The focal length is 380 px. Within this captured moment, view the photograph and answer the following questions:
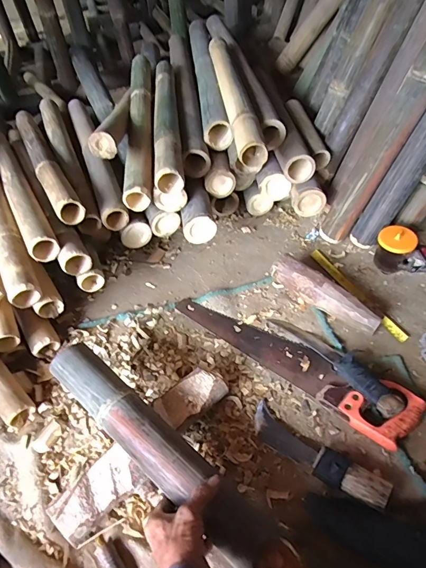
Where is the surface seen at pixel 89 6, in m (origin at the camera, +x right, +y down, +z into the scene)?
(-0.743, -1.666, 2.293)

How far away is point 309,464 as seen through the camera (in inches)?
24.06

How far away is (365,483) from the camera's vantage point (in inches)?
22.15

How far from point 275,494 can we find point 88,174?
2.637 feet

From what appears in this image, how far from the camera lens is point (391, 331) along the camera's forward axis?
774 millimetres

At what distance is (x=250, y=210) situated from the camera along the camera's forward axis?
102.2cm

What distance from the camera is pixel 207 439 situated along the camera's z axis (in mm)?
658

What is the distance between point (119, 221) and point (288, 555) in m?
0.677

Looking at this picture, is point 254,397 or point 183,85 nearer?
point 254,397

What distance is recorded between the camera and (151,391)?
0.725 m

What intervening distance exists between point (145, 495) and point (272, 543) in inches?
8.11

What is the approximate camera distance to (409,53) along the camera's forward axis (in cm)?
75.0

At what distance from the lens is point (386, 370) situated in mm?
716

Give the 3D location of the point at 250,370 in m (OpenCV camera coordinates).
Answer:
(0.073, 0.168, 0.742)

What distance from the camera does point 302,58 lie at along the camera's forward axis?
1491 mm

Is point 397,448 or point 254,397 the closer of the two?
point 397,448

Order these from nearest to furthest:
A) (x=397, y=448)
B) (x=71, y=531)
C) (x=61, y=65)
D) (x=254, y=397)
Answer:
(x=71, y=531) < (x=397, y=448) < (x=254, y=397) < (x=61, y=65)

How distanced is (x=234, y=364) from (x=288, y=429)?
0.160m

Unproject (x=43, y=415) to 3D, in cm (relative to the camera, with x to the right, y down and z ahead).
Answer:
(-31.3, 24.3, 70.5)

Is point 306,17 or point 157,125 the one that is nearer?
point 157,125

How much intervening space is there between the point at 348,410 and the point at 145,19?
7.411 feet

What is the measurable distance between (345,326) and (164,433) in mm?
429

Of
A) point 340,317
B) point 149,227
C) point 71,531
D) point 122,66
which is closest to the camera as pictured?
point 71,531
